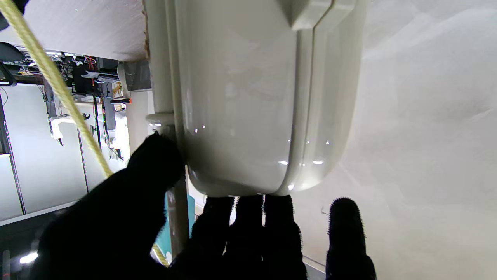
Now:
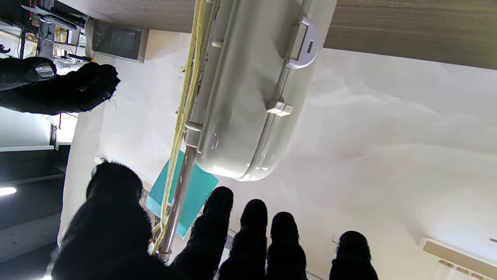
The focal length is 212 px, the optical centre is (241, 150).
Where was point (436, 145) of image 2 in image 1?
out of view
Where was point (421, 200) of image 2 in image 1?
out of view
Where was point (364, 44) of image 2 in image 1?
out of view
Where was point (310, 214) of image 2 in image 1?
[416, 221]
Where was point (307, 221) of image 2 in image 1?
[412, 233]
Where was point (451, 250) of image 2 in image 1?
out of view
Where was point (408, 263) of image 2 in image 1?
out of view
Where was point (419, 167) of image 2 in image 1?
out of view
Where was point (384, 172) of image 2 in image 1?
out of view
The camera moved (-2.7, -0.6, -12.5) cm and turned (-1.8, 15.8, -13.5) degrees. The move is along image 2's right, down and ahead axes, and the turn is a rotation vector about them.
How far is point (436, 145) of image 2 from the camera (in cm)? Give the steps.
Match in image 1: out of view, so can't triangulate
Depth by eye ≈ 41.1 cm
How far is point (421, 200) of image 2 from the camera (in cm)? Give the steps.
Match in image 1: out of view, so can't triangulate
Depth by eye ≈ 41.7 cm
